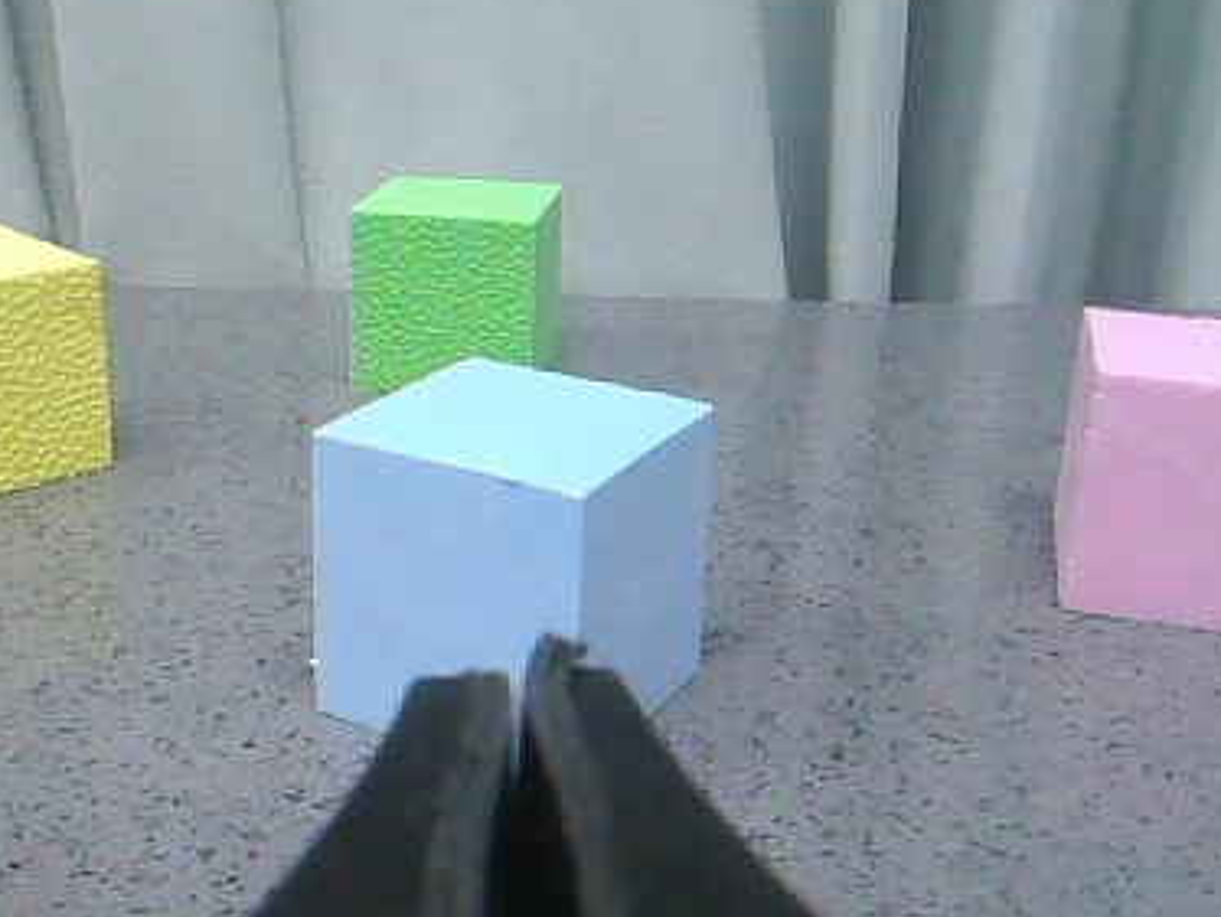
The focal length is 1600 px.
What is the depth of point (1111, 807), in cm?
30.0
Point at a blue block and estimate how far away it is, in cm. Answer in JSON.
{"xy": [504, 507], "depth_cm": 29.0}
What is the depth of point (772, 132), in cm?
64.0
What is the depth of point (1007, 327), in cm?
61.2
